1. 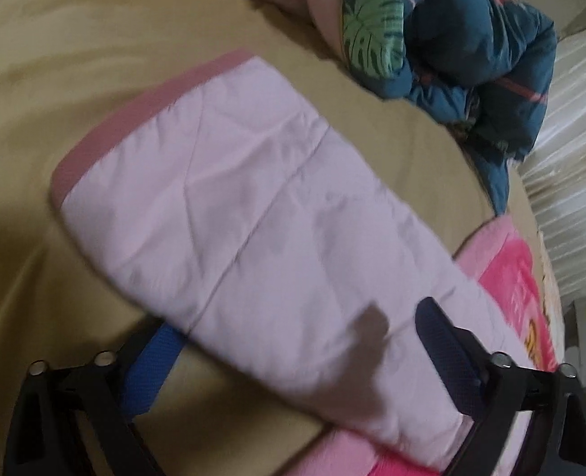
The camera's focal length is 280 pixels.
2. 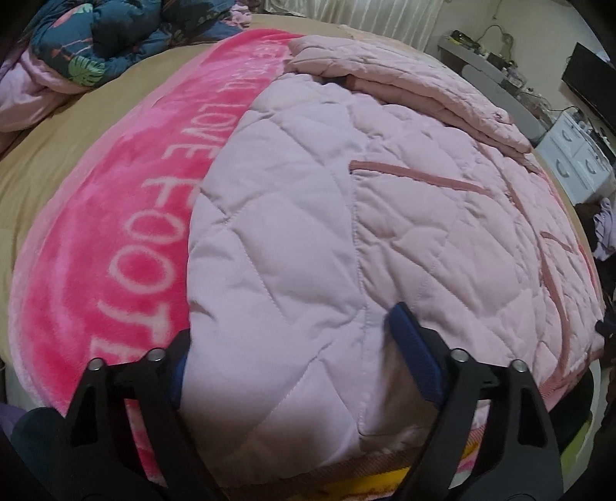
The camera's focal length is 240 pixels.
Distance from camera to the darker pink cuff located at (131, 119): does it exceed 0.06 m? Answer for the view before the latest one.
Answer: Yes
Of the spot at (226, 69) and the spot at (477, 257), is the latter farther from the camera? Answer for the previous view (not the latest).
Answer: Yes
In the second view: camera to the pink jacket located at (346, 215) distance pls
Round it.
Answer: 0.12 m
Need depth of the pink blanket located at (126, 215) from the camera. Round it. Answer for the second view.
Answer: 0.13 m
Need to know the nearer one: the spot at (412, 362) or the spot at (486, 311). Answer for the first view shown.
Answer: The spot at (412, 362)
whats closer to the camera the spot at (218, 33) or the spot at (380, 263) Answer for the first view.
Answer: The spot at (380, 263)
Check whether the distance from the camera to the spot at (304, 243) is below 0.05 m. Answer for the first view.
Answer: No
